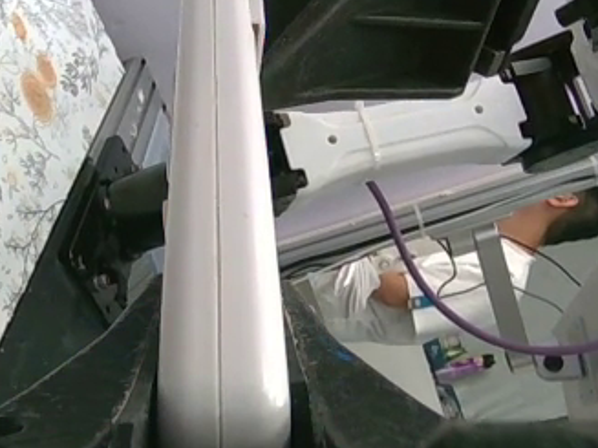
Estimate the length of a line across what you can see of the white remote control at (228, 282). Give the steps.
Real size ~ 1.6 cm
Opposite edges: (165, 282), (278, 282)
Size in the image = 278 - 165 = 113 px
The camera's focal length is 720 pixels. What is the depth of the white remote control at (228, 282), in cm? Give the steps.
Distance = focal length * real size / size in the image = 720 * 1.6 / 113 = 10.2 cm
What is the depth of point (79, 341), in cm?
46.2
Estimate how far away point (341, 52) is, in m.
0.200
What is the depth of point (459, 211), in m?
0.849
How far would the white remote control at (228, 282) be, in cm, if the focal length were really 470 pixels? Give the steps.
Distance = focal length * real size / size in the image = 470 * 1.6 / 113 = 6.7 cm
